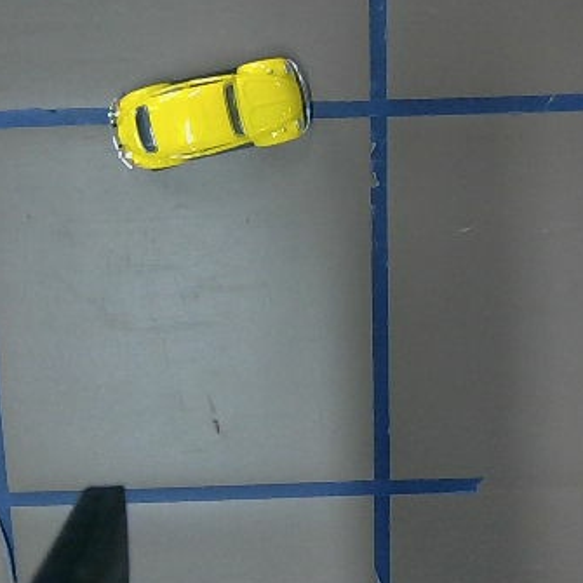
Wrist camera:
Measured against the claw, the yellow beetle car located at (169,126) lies left.
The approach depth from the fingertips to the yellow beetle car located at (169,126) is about 303 mm.
